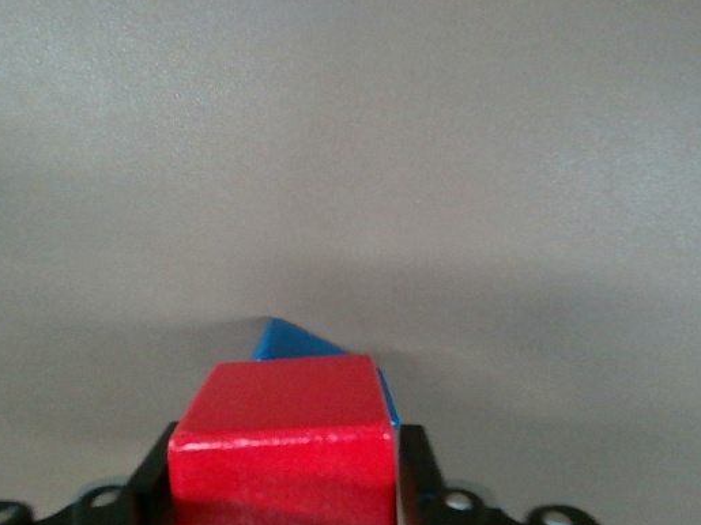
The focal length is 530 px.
[INFO] the blue block at (285, 339) left/right from fingers (inches): left 0.3
[INFO] the red block at (282, 448) target offset from fingertips (inches): left 0.1, up 0.8, back 1.6
[INFO] forward TCP travel left to the blue block at (285, 339) (inches): 1.6
[INFO] the blue block at (285, 339) up/down from approach axis (gripper frame) (inches): up 1.0
